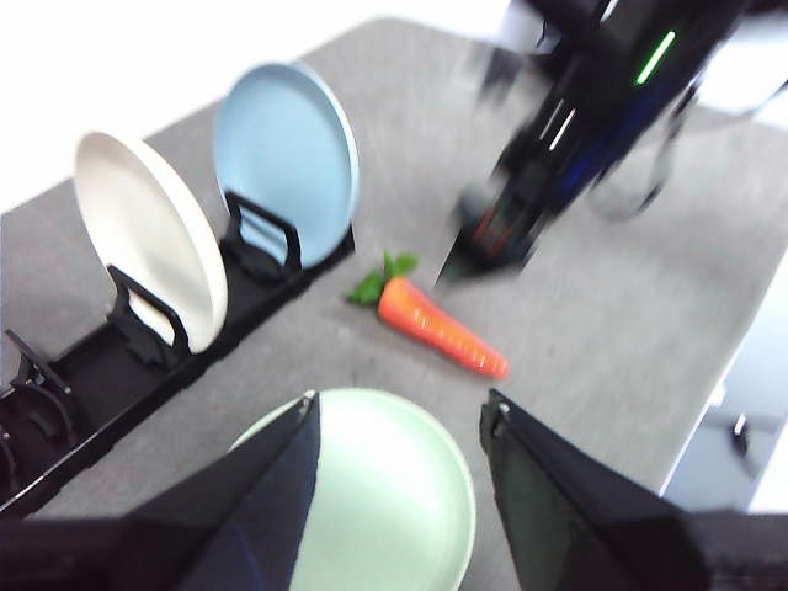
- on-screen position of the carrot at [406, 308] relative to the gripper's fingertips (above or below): above
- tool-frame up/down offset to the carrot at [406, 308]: 12cm down
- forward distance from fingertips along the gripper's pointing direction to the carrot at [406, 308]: 38cm
